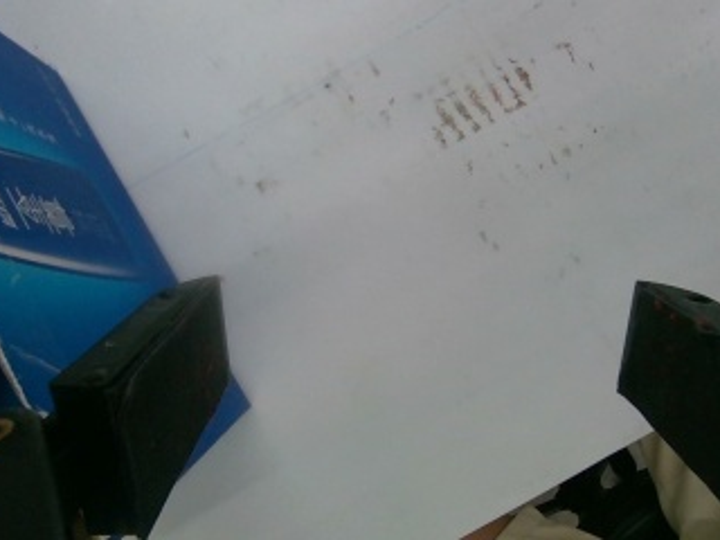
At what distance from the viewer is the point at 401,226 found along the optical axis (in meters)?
0.31

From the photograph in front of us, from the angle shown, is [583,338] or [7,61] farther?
[583,338]

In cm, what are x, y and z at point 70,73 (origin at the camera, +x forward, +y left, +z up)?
(29.9, 17.6, 12.0)

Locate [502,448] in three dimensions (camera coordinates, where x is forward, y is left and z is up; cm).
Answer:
(31.2, -9.3, -11.6)

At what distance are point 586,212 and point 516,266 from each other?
58mm

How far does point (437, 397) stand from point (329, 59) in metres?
0.22

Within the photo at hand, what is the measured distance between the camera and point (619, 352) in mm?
312

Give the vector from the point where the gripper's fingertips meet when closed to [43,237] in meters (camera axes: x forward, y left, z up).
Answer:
(0.073, 0.132, 0.019)

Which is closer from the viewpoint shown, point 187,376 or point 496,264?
point 187,376

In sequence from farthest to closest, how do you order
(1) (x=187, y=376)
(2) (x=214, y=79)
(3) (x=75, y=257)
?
(2) (x=214, y=79) > (3) (x=75, y=257) > (1) (x=187, y=376)

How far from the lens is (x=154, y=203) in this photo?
0.987 ft

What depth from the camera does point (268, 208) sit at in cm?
30.4

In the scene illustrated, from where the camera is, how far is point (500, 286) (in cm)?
31.1

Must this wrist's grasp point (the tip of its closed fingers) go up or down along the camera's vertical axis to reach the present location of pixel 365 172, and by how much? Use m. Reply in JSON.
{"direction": "up", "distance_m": 0.069}

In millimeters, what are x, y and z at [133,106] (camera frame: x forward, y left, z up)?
(300, 138, 100)

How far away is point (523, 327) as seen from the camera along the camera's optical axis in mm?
312

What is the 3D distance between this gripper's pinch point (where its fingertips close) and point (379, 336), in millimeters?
200

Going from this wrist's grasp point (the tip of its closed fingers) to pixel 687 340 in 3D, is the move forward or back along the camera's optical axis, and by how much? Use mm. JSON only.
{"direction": "back", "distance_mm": 35}

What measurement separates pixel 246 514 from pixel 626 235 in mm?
302

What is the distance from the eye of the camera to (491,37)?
31.1cm

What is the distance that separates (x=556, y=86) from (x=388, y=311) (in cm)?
18.2

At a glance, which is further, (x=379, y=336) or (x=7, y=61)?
(x=379, y=336)

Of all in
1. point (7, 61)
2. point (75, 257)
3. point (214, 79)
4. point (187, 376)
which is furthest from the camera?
point (214, 79)

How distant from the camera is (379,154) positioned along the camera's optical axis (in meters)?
0.31

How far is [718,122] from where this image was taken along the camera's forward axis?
1.024 ft

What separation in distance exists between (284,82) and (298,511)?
0.884 ft

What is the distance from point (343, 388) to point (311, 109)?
6.91 inches
